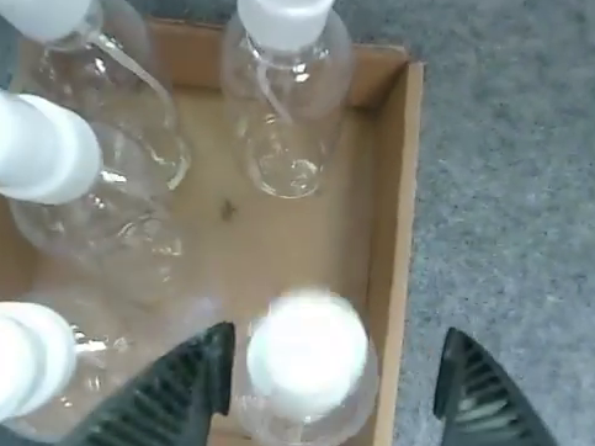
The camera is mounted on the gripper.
Distance to point (547,356) exceeds distance to point (505,413) by how much? -> about 13.3 cm
Okay, the cardboard box at pixel (396,238) versus point (90,181): which one's closer to the camera? -> point (90,181)
Out of point (196,112) and point (414,134), which is closer in? -> point (414,134)
Please report the distance between the lens and point (47,164). -> about 11.0 cm
depth from camera for point (192,158) -> about 24.9 cm
